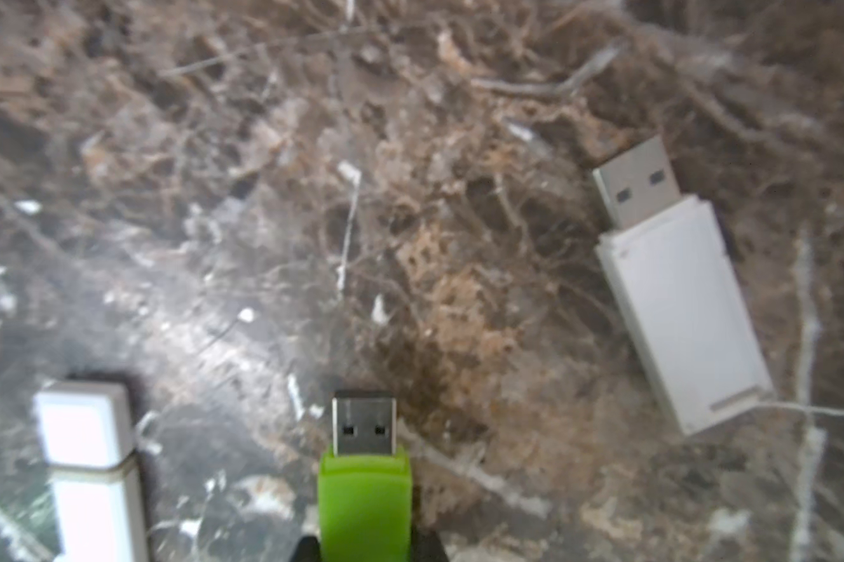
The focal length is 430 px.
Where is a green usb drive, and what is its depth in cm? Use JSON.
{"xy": [364, 529], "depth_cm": 8.5}
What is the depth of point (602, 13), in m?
0.075
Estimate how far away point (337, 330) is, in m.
0.094
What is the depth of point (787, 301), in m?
0.085
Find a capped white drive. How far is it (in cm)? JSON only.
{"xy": [97, 495], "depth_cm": 9.9}
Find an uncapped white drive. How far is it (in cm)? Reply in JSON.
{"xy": [675, 291], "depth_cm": 7.9}
